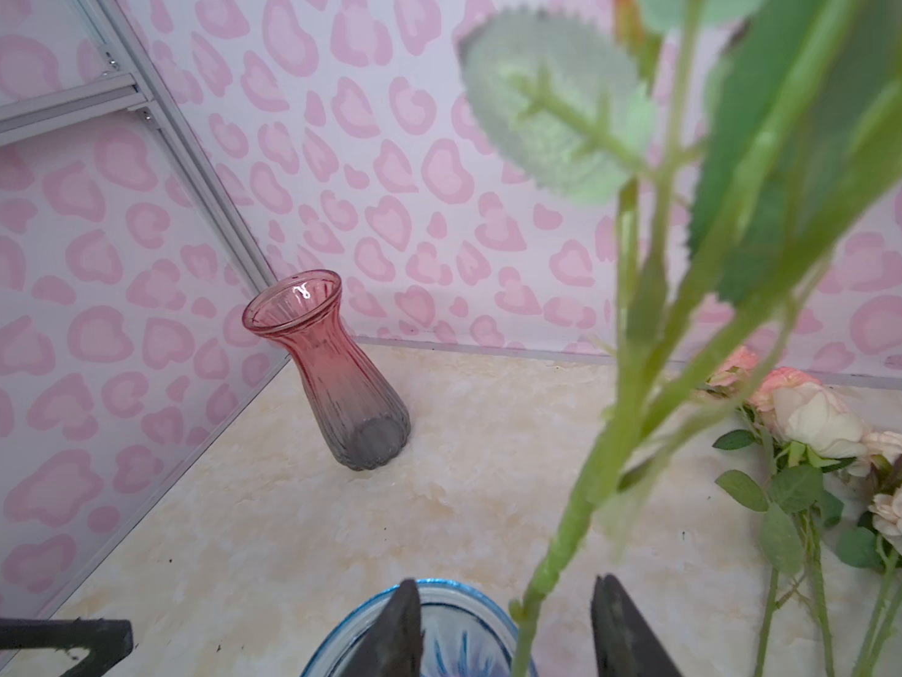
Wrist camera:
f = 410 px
If you faced the camera, which of your ears, right or left, would be farther from the pink rose at (784, 377)?
Options: right | left
right
If this photo were flipped top to bottom, which half would the pink rose at (784, 377) appear in, left or right?
Options: left | right
right
